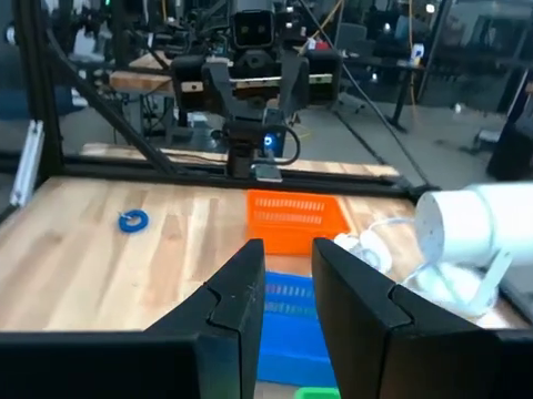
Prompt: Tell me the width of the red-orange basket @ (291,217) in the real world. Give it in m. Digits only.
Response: 0.16

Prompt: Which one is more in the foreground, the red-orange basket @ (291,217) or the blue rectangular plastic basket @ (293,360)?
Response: blue rectangular plastic basket

